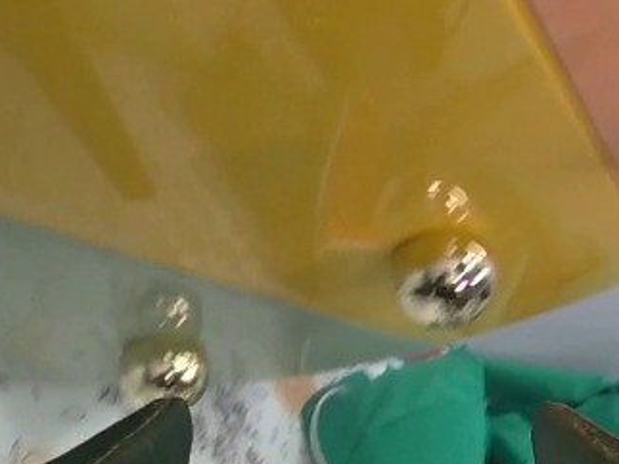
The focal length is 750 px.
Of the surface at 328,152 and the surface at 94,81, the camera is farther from the surface at 328,152.
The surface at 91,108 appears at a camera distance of 10.5 centimeters.
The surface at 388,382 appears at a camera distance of 34.3 centimeters.
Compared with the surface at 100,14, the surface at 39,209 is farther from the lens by 3.4 centimeters.
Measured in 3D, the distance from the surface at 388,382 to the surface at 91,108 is 26.1 centimeters.
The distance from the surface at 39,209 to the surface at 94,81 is 3.4 centimeters.
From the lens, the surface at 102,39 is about 9.5 centimeters away.
